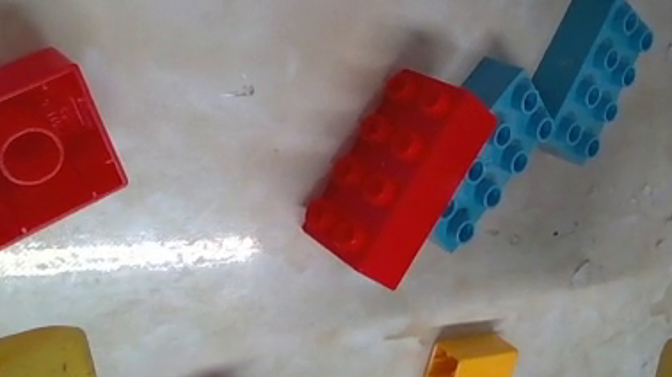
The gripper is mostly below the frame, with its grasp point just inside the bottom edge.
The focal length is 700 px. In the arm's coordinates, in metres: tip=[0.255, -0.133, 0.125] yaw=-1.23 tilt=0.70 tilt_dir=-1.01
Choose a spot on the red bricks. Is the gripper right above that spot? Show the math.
Red bricks: at (18, 146)
Going straight down, the gripper lands at: (128, 167)
Gap right in the picture ≈ -0.021 m
Gap up in the picture ≈ 0.010 m
Picture right, in the arm's axes = (cos(yaw), sin(yaw)) = (cos(-1.23), sin(-1.23)) = (0.334, -0.942)
Picture up, in the arm's axes = (-sin(yaw), cos(yaw)) = (0.942, 0.334)
Move = gap right × picture right + gap up × picture up = -0.021 × (0.334, -0.942) + 0.010 × (0.942, 0.334) = (0.002, 0.023) m
Target = tip + move = (0.255, -0.133) + (0.002, 0.023) = (0.257, -0.110) m
Length of the move = √(0.002² + 0.023²) = 0.023 m
Lined up (within 0.02 m)? 0.023 ≥ 0.02, so no
